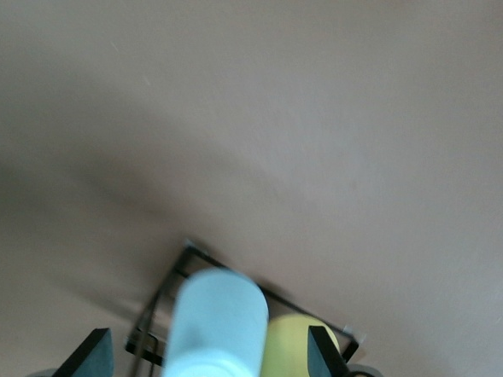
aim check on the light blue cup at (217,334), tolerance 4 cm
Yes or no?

yes

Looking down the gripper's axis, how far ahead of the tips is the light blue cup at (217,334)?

around 4.7 cm

